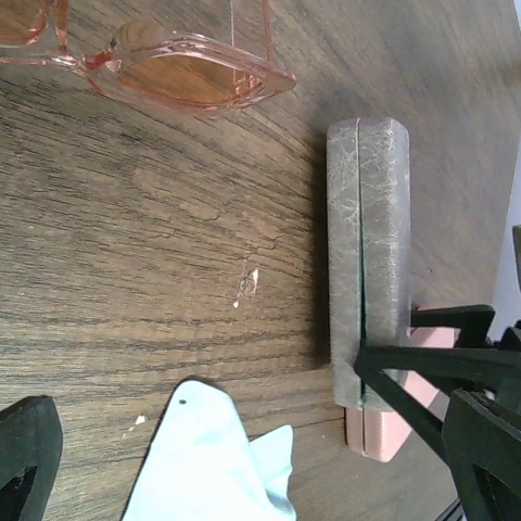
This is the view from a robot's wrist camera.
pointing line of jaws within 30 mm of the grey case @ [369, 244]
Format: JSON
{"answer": false}
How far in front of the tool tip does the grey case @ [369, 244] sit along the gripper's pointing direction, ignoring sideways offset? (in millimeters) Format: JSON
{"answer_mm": 134}
